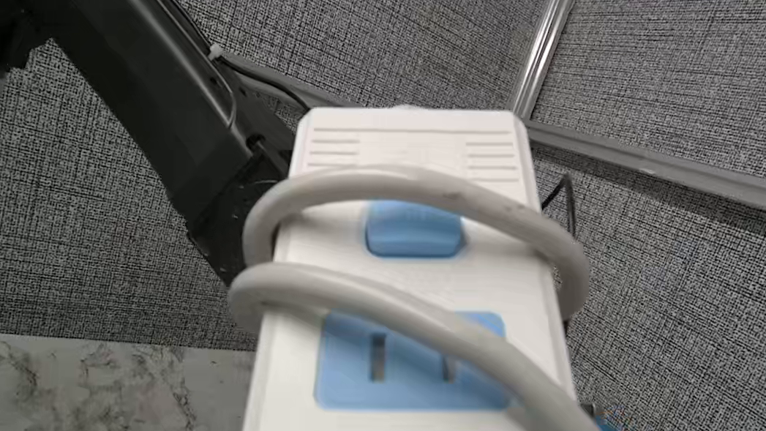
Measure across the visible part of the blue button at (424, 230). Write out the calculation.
Real size ≈ 2.2 cm
Opposite edges: (363, 229), (464, 231)
Size in the image = √((464 - 363)² + (231 - 229)²) = 101 px
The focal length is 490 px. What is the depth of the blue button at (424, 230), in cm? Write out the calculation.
Distance = focal length · real size / size in the image = 490 · 2.2 / 101 = 10.7 cm
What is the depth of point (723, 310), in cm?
61.4
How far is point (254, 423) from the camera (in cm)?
8.3
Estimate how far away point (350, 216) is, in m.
0.111
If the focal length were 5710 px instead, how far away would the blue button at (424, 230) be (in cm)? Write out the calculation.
Distance = focal length · real size / size in the image = 5710 · 2.2 / 101 = 124.4 cm
